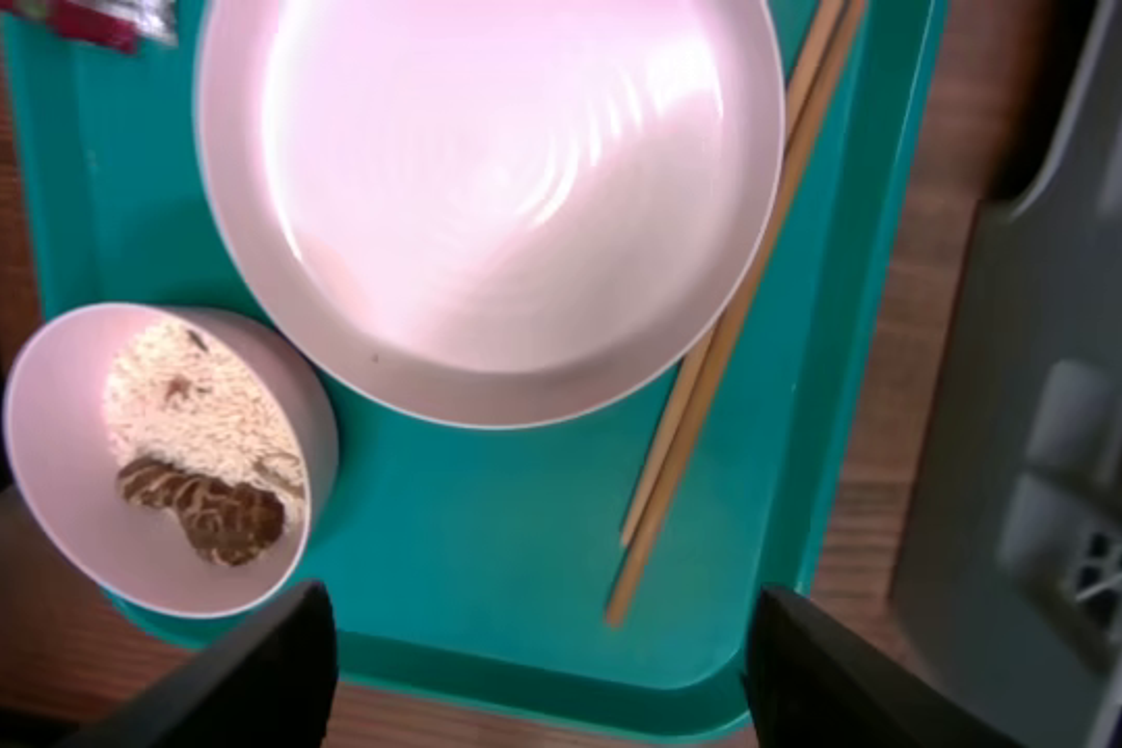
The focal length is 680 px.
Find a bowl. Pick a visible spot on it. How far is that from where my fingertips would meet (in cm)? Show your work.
Where the fingertips would meet: at (536, 619), depth ≈ 9.5 cm
Bowl: at (117, 539), depth ≈ 26.6 cm
Ahead = object depth − fingertip depth = 26.6 − 9.5 = 17.1 cm
Right of the fingertips ≈ -16.7 cm
Down from the fingertips ≈ 3.2 cm
Straight-line distance = √(ahead² + right² + down²) = √(17.1² + (-16.7)² + 3.2²) = 24.1 cm
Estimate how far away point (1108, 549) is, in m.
0.15
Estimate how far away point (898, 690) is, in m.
0.06
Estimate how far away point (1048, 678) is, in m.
0.16
